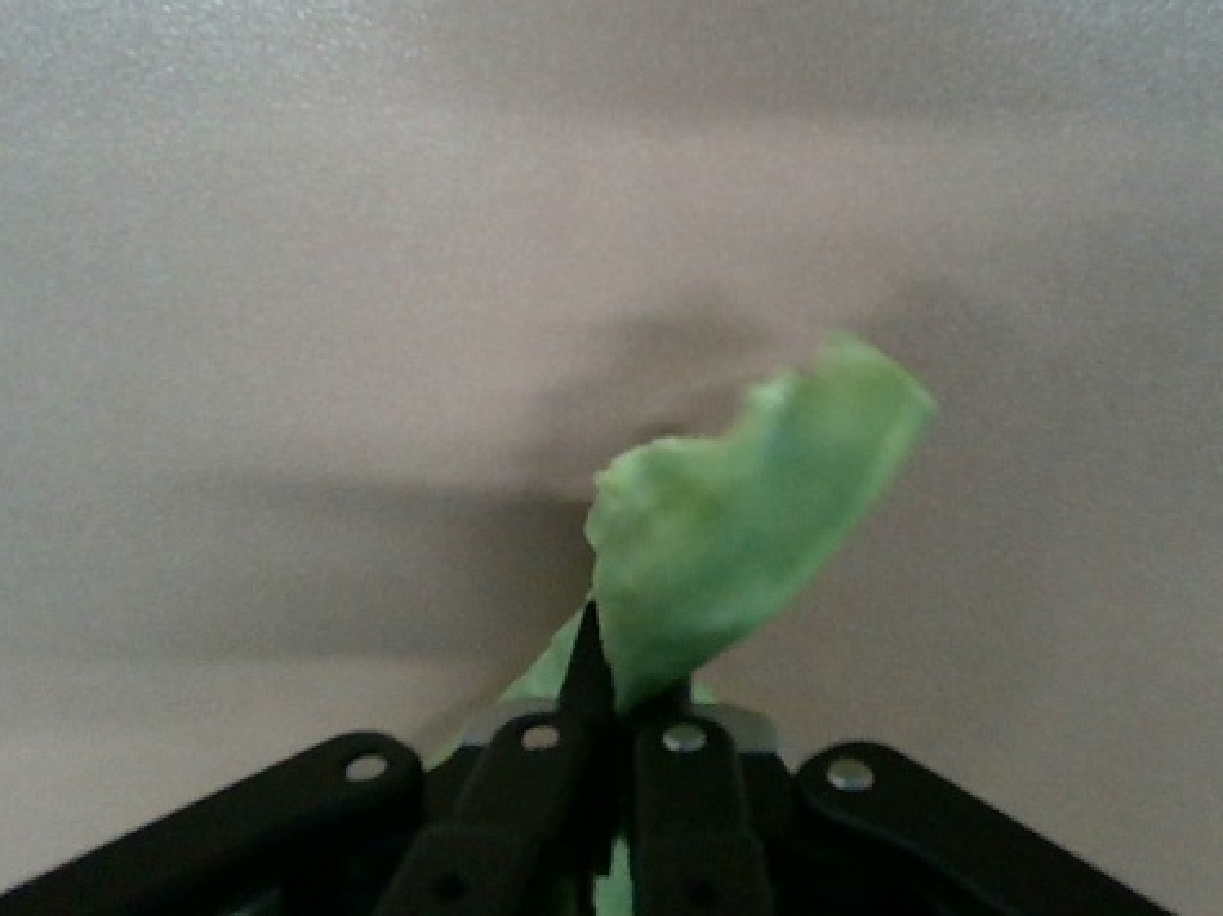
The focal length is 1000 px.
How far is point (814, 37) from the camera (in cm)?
14.3
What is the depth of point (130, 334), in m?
0.15
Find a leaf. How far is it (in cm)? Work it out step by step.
Position in the image: (746, 525)
Endpoints: (597, 603), (921, 387)
Size in the image = √((921 - 597)² + (603 - 387)²) = 389 px
True size ≈ 5.7 cm
Distance from the camera = focal length × true size / size in the image = 1000 × 5.7 / 389 = 14.7 cm
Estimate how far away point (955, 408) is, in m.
0.16
